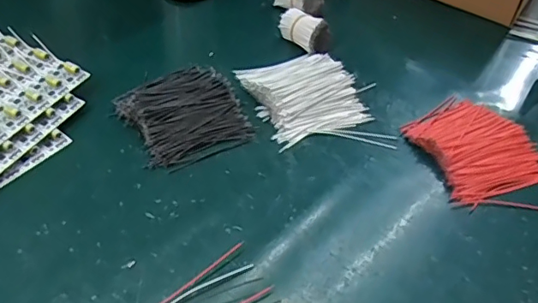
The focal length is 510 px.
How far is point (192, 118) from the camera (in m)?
0.43
